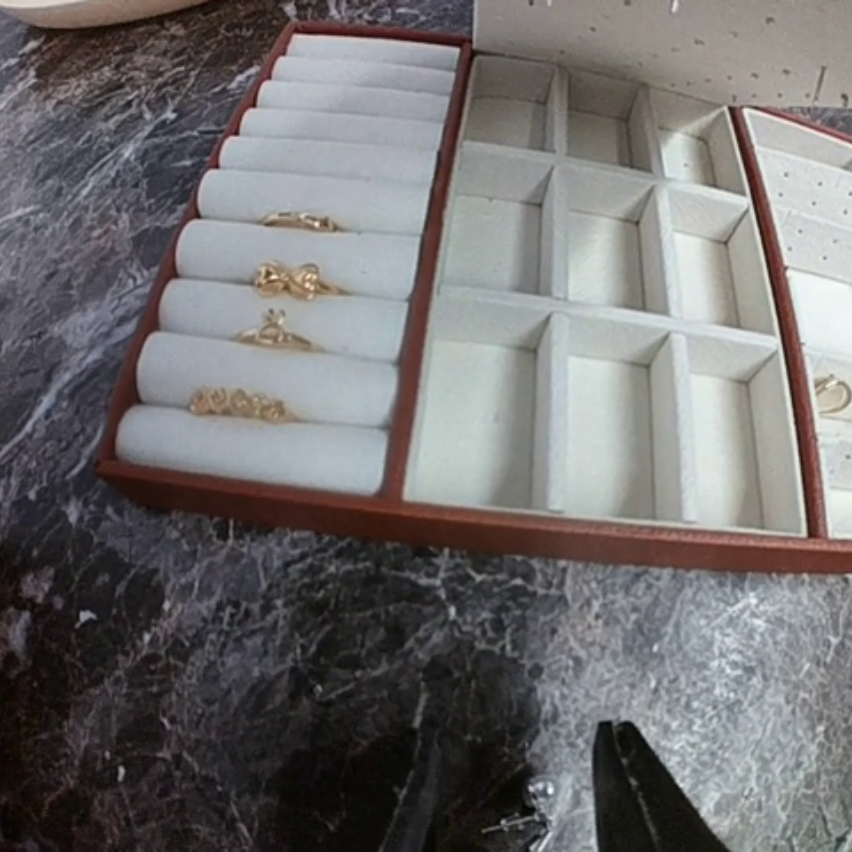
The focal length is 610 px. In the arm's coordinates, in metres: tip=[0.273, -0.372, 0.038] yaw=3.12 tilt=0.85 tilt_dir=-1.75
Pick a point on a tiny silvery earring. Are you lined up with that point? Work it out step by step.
Tiny silvery earring: pixel (524, 817)
Where the gripper would land if it went straight down: (497, 739)
Error right in the picture ≈ 0.005 m
Error up in the picture ≈ -0.018 m
Picture right, in the arm's axes = (cos(yaw), sin(yaw)) = (cos(3.12), sin(3.12)) = (-1.000, 0.022)
Picture up, in the arm's axes = (-sin(yaw), cos(yaw)) = (-0.022, -1.000)
Move = error right × picture right + error up × picture up = 0.005 × (-1.000, 0.022) + (-0.018) × (-0.022, -1.000) = (-0.005, 0.018) m
Goal = tip + move = (0.273, -0.372) + (-0.005, 0.018) = (0.268, -0.354) m
Length of the move = √((-0.005)² + 0.018²) = 0.019 m
Lined up (within 0.02 m)? 0.019 < 0.02, so yes
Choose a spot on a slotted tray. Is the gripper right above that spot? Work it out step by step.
Slotted tray: pixel (538, 529)
Where the gripper would land if it went straight down: (497, 739)
Error right in the picture ≈ 0.004 m
Error up in the picture ≈ 0.040 m
Picture right, in the arm's axes = (cos(yaw), sin(yaw)) = (cos(3.12), sin(3.12)) = (-1.000, 0.022)
Picture up, in the arm's axes = (-sin(yaw), cos(yaw)) = (-0.022, -1.000)
Move = error right × picture right + error up × picture up = 0.004 × (-1.000, 0.022) + 0.040 × (-0.022, -1.000) = (-0.005, -0.040) m
Goal = tip + move = (0.273, -0.372) + (-0.005, -0.040) = (0.268, -0.412) m
Length of the move = √((-0.005)² + (-0.040)²) = 0.040 m
Lined up (within 0.02 m)? 0.040 ≥ 0.02, so no
